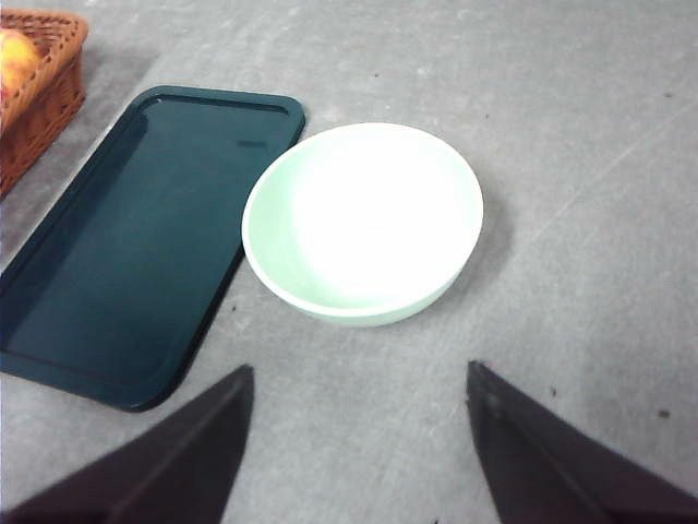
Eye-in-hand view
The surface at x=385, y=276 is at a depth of 31.8 centimetres.
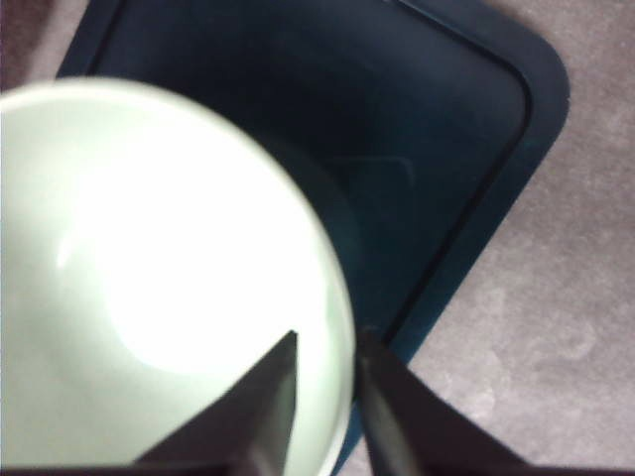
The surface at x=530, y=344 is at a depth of 16.4 centimetres.
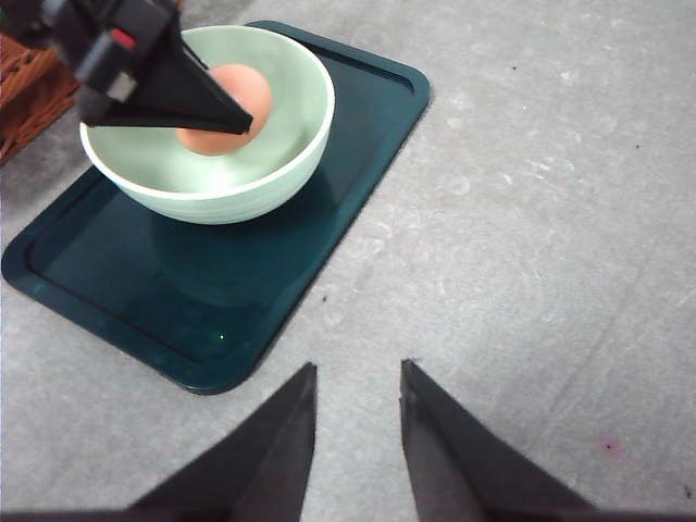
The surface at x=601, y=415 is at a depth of 24.4 centimetres.
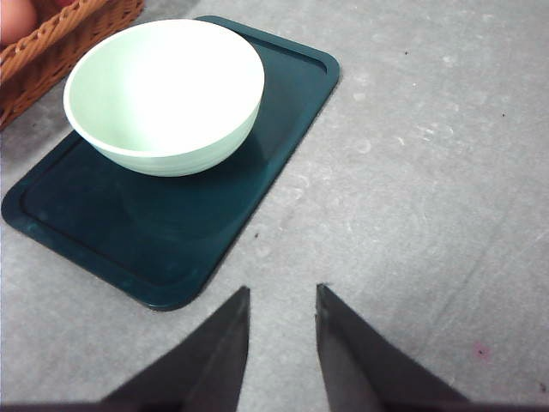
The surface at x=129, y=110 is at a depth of 30.0 centimetres.
